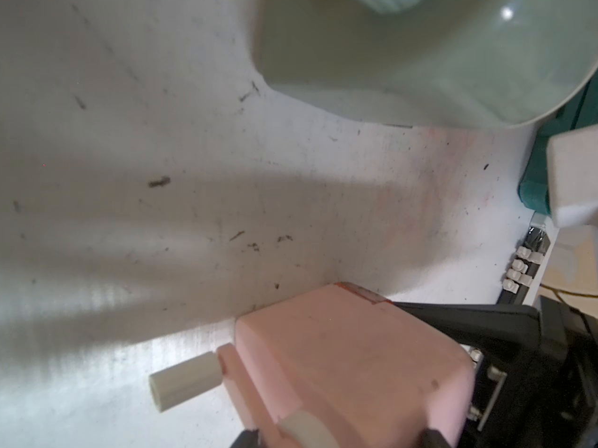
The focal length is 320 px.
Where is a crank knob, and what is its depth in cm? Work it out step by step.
Pixel: (183, 388)
Edges: (179, 363), (193, 397)
Size in the image = √((193 − 179)² + (397 − 363)²) = 37 px
Actual size ≈ 1.2 cm
Depth = focal length × actual size / size in the image = 320 × 1.2 / 37 = 10.4 cm
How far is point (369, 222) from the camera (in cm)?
16.6
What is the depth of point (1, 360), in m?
0.084
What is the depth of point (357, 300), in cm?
13.8
